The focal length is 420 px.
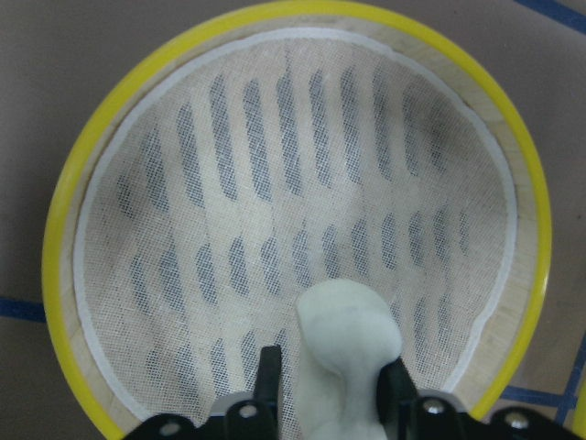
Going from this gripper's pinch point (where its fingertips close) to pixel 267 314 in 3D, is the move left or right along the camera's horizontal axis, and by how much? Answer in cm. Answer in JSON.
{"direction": "left", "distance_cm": 2.6}

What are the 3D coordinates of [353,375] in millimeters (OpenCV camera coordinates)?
(20, 53, 148)

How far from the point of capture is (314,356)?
15.4 cm

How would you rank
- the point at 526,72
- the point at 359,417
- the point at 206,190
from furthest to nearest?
the point at 526,72
the point at 206,190
the point at 359,417

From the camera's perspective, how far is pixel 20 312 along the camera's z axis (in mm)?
212

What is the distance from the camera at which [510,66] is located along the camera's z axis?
0.824ft

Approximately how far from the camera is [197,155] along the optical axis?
7.65 inches

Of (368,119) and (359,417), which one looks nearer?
(359,417)

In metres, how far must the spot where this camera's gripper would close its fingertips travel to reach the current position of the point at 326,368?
0.008

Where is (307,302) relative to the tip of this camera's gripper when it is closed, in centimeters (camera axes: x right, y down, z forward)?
(-0.8, -2.7, 0.1)

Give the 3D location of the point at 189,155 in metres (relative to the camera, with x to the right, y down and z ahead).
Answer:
(-0.048, -0.030, 0.193)

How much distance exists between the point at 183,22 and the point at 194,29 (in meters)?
0.05

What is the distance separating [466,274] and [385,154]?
3.18 inches

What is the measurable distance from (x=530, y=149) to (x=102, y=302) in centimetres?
20.8

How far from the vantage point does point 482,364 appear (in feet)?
0.73

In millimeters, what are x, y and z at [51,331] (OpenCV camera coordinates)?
(-95, 43, 165)

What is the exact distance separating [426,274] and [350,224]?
5.2 centimetres

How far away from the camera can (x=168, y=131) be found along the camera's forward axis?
0.620ft

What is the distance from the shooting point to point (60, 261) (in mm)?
164

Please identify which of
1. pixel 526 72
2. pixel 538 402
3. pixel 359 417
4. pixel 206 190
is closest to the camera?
pixel 359 417

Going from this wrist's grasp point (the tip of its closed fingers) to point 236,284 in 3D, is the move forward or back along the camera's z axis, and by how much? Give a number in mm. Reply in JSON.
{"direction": "forward", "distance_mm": 48}

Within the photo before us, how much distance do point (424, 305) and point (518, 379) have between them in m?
0.12

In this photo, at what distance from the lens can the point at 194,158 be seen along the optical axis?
194 millimetres

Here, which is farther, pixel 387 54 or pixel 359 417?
pixel 387 54

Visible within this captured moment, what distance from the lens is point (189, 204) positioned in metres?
0.20

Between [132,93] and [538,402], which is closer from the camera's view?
[132,93]

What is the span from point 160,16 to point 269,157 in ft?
0.28
